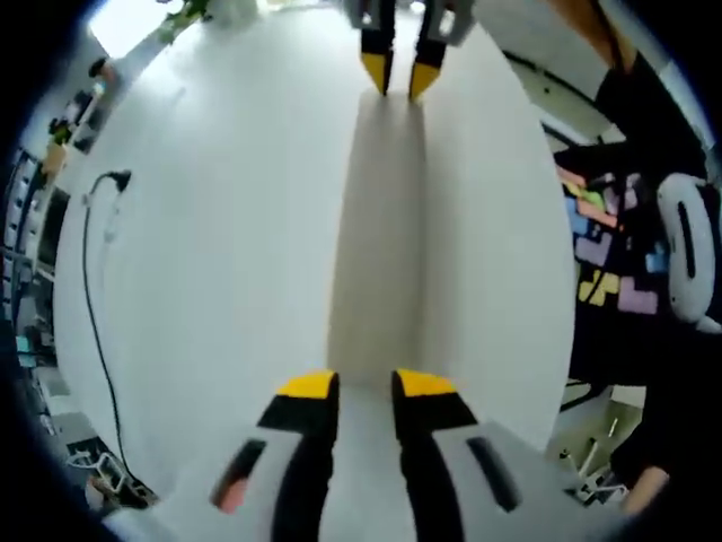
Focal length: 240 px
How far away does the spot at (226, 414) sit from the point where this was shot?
0.151 m.

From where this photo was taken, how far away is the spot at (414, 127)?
0.158 m.

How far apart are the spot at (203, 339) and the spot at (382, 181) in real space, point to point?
0.194 m.

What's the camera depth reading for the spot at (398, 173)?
0.143 m.

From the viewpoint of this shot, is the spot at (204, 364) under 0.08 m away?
No.

